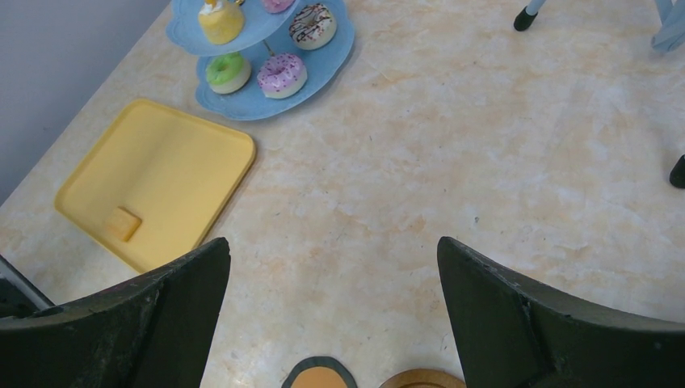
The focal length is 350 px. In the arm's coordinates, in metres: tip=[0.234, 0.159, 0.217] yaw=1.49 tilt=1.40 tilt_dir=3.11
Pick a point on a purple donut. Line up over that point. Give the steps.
Purple donut: at (281, 70)
Going straight down, the gripper lands at: (404, 325)
Gap right in the image ≈ -0.129 m
Gap up in the image ≈ 0.327 m
Image right, in the arm's axes = (cos(yaw), sin(yaw)) = (cos(1.49), sin(1.49)) = (0.081, 0.997)
Image up, in the arm's axes = (-sin(yaw), cos(yaw)) = (-0.997, 0.081)
Move = gap right · image right + gap up · image up = -0.129 · (0.081, 0.997) + 0.327 · (-0.997, 0.081) = (-0.336, -0.102) m
Target = tip + move = (0.234, 0.159) + (-0.336, -0.102) = (-0.102, 0.057) m
Length of the move = √((-0.336)² + (-0.102)²) = 0.351 m
Already lined up (within 0.02 m)? 0.351 ≥ 0.02, so no
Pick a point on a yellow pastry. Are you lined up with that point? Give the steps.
Yellow pastry: at (220, 18)
Going straight down, the gripper lands at: (404, 325)
Gap right in the image ≈ -0.169 m
Gap up in the image ≈ 0.334 m
Image right, in the arm's axes = (cos(yaw), sin(yaw)) = (cos(1.49), sin(1.49)) = (0.081, 0.997)
Image up, in the arm's axes = (-sin(yaw), cos(yaw)) = (-0.997, 0.081)
Move = gap right · image right + gap up · image up = -0.169 · (0.081, 0.997) + 0.334 · (-0.997, 0.081) = (-0.347, -0.141) m
Target = tip + move = (0.234, 0.159) + (-0.347, -0.141) = (-0.113, 0.018) m
Length of the move = √((-0.347)² + (-0.141)²) = 0.375 m
Lined up (within 0.02 m)? 0.375 ≥ 0.02, so no
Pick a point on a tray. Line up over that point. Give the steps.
Tray: at (162, 167)
Going straight down, the gripper lands at: (404, 325)
Gap right in the image ≈ -0.331 m
Gap up in the image ≈ 0.235 m
Image right, in the arm's axes = (cos(yaw), sin(yaw)) = (cos(1.49), sin(1.49)) = (0.081, 0.997)
Image up, in the arm's axes = (-sin(yaw), cos(yaw)) = (-0.997, 0.081)
Move = gap right · image right + gap up · image up = -0.331 · (0.081, 0.997) + 0.235 · (-0.997, 0.081) = (-0.261, -0.311) m
Target = tip + move = (0.234, 0.159) + (-0.261, -0.311) = (-0.027, -0.152) m
Length of the move = √((-0.261)² + (-0.311)²) = 0.406 m
Already lined up (within 0.02 m)? 0.406 ≥ 0.02, so no
